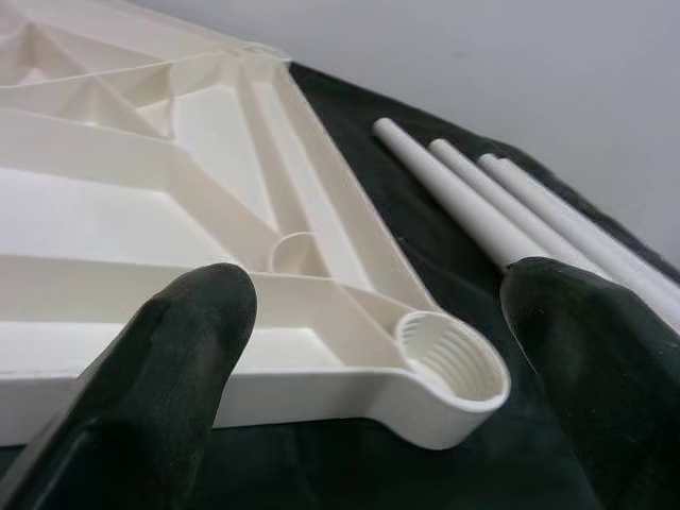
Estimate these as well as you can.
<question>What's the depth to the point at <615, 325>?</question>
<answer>6.7 cm.</answer>
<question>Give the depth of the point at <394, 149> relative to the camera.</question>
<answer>44.6 cm.</answer>
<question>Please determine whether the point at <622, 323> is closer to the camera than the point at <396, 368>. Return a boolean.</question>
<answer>True</answer>
